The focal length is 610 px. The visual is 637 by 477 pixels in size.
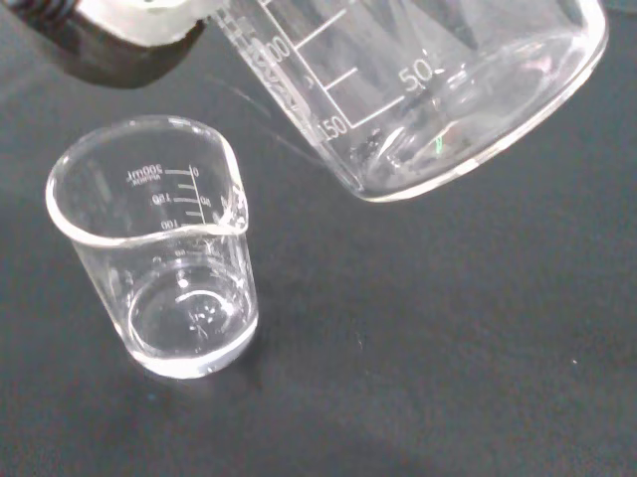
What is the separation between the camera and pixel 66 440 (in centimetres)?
26.0

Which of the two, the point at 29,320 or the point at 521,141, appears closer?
the point at 29,320

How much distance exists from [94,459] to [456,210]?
0.22 m

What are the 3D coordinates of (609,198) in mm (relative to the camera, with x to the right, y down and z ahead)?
(166, -24, 353)

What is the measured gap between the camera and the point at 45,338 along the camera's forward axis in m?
0.29

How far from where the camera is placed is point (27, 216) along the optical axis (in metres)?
0.35

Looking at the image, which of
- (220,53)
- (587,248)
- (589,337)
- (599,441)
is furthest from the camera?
(220,53)

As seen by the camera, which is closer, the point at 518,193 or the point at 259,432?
the point at 259,432

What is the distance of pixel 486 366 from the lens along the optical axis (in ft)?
0.92

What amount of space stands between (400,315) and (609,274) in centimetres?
11.2

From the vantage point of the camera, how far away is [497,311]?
301 millimetres

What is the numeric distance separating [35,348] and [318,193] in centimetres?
16.9

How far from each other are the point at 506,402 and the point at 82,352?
195mm

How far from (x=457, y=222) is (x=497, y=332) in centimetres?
7.3

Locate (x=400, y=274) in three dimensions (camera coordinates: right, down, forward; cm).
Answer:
(4.1, 1.8, 31.6)

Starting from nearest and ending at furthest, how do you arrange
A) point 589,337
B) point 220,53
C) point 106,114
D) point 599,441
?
point 599,441 < point 589,337 < point 106,114 < point 220,53

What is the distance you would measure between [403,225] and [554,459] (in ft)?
0.46

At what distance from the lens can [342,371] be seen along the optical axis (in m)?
0.28

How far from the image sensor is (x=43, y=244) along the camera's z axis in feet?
1.09

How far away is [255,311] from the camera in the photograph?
0.29m

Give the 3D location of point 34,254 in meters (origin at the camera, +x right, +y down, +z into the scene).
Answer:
(-0.153, 0.008, 0.328)

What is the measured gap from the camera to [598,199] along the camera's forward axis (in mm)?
352

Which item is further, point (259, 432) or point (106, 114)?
point (106, 114)
